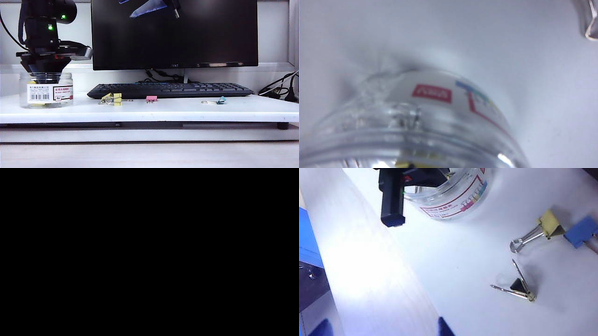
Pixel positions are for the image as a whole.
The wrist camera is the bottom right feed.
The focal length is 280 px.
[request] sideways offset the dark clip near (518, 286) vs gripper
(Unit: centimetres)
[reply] Right by 9.3 centimetres
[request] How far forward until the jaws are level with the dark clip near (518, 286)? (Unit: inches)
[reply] 4.2 inches
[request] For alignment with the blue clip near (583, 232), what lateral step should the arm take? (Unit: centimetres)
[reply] Right by 15.0 centimetres
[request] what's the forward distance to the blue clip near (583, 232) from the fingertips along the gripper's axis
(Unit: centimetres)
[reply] 13.7 centimetres
